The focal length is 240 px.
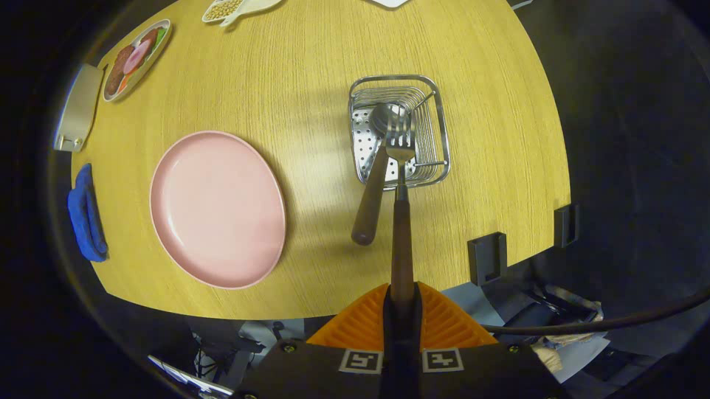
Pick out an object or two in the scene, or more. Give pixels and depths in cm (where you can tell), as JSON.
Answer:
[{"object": "fork", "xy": [401, 212], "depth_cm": 15.3}, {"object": "pink plate", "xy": [216, 209], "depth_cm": 26.8}, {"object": "wire cutlery holder", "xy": [438, 139]}, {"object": "spoon", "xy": [373, 194]}, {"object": "blue cloth", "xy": [85, 216]}]

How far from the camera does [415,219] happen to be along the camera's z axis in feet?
0.941

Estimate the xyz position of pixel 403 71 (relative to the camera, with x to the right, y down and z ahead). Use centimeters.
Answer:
(5.5, -19.4, 26.6)

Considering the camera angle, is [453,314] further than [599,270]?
No

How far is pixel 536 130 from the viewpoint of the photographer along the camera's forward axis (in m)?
0.277

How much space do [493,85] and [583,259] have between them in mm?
847

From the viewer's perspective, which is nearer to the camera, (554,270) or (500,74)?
(500,74)

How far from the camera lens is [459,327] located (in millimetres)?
83

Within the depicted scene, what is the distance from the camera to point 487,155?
28.0 cm

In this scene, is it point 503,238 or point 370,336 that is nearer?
point 370,336

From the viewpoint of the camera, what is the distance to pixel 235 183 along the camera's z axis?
264 millimetres

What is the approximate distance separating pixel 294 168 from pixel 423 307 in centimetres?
22.5

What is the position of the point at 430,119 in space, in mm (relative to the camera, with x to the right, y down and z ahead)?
(91, -114, 270)

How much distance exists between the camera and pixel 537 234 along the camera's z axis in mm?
293

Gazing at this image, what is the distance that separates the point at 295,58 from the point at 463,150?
10.60 inches

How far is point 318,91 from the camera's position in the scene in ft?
0.872

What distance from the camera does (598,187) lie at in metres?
0.362

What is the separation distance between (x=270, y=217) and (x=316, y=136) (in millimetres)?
121
